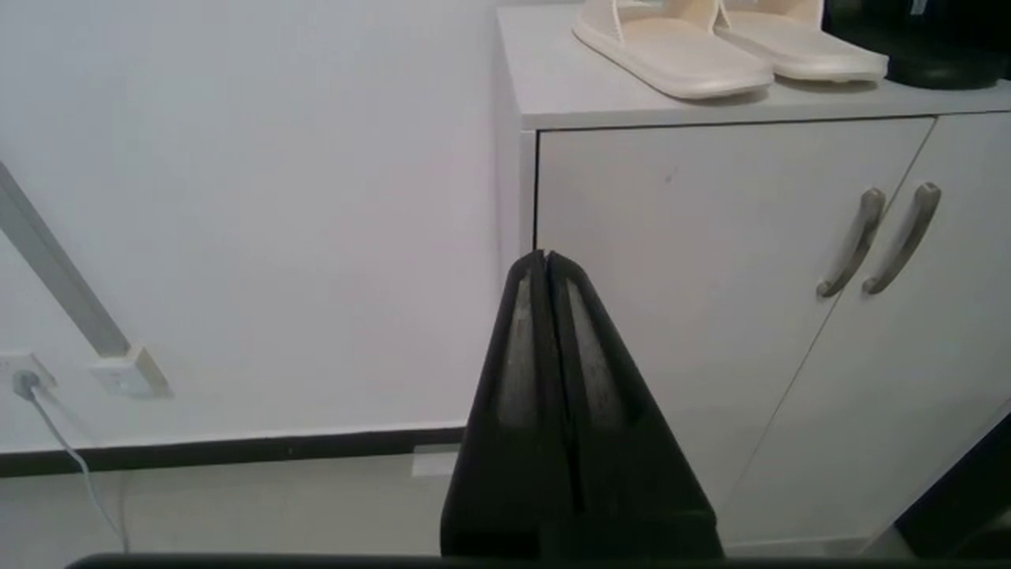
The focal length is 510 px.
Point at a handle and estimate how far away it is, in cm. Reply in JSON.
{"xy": [872, 203], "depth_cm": 38.7}
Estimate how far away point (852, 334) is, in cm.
48.8
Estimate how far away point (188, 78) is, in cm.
58.4
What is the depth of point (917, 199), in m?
0.393
